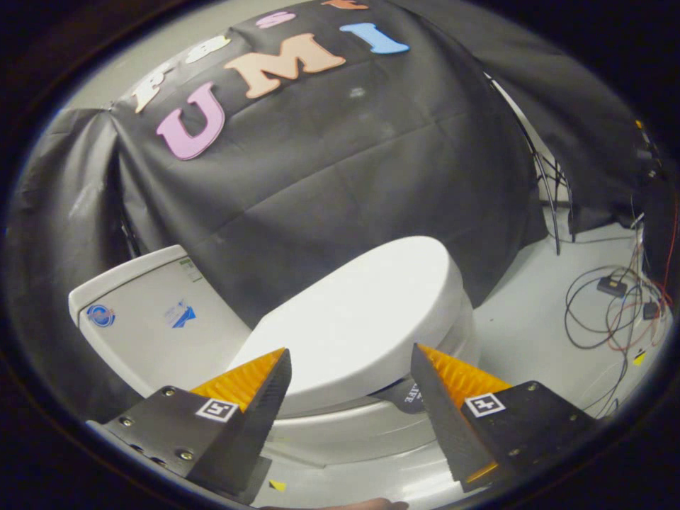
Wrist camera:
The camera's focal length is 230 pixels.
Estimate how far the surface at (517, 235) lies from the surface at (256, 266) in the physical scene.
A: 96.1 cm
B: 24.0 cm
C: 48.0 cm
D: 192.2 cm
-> A: 96.1 cm
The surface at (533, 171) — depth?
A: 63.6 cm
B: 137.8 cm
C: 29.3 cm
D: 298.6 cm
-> A: 63.6 cm
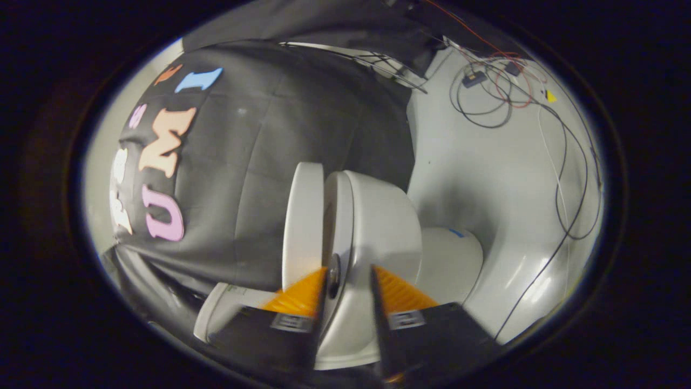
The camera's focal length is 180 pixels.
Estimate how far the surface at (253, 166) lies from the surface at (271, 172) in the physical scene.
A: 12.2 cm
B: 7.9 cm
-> B: 7.9 cm
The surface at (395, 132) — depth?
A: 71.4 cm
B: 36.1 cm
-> A: 71.4 cm
